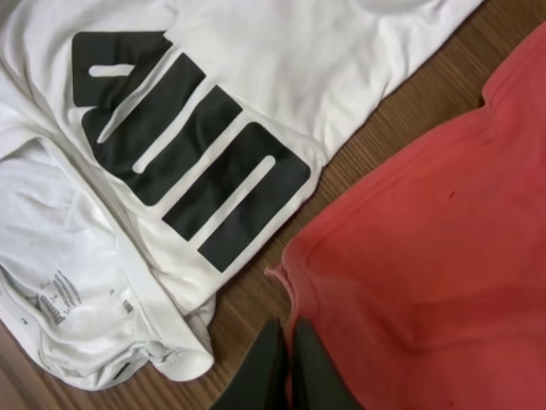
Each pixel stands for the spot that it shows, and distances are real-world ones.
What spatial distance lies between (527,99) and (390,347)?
0.564ft

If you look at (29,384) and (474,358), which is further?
(29,384)

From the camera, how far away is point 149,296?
0.223m

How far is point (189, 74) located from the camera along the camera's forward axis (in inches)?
8.64

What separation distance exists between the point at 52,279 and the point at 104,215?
2.20 inches

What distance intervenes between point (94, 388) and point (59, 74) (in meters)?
0.193

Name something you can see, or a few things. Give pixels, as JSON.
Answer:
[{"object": "red hem", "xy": [303, 286]}]

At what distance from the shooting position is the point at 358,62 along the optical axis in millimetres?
228

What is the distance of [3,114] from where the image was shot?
9.24 inches

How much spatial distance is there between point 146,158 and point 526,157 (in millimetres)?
230

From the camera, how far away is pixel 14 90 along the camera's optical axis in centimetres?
23.3

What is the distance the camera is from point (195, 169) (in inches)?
8.85

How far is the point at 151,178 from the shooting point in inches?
8.94

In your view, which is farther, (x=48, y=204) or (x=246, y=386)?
(x=48, y=204)

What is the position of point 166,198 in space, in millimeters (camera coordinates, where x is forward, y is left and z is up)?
(226, 64, 4)

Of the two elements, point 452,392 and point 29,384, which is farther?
point 29,384

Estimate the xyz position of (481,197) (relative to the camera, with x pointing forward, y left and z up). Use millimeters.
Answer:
(218, -127, 5)

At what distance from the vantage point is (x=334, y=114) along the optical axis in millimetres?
230
